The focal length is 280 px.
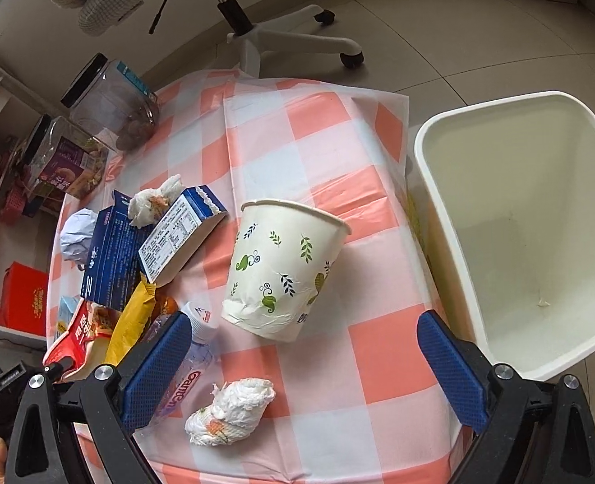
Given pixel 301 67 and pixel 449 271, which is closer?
pixel 449 271

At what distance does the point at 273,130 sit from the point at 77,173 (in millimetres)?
372

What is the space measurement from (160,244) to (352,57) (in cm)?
62.1

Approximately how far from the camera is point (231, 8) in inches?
19.64

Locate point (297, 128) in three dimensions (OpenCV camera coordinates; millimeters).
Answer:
(0, -109, 254)

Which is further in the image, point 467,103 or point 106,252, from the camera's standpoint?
point 467,103

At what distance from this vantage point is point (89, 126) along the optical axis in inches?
11.95

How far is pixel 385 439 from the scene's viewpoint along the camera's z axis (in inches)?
5.72

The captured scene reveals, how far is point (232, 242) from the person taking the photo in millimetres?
238

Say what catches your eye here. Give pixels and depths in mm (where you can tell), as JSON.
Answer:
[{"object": "checked table", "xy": [306, 123], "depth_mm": 252}, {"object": "paper cup", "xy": [283, 271], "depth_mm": 157}, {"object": "white trash bin", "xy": [541, 230], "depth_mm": 299}, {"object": "red box", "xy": [22, 298]}, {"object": "crumpled tissue", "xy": [231, 412], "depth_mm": 160}, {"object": "plastic bottle", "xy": [188, 376], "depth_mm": 182}]

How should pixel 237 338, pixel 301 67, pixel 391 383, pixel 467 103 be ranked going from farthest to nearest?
1. pixel 301 67
2. pixel 467 103
3. pixel 237 338
4. pixel 391 383

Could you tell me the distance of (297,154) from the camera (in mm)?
243

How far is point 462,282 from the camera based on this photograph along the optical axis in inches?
6.18

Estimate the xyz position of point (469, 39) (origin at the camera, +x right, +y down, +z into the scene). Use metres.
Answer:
(0.481, -0.572, 0.514)

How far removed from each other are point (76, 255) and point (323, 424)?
32.5 centimetres

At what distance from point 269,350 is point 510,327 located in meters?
0.37

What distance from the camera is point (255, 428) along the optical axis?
177mm

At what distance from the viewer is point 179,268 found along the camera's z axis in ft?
0.81
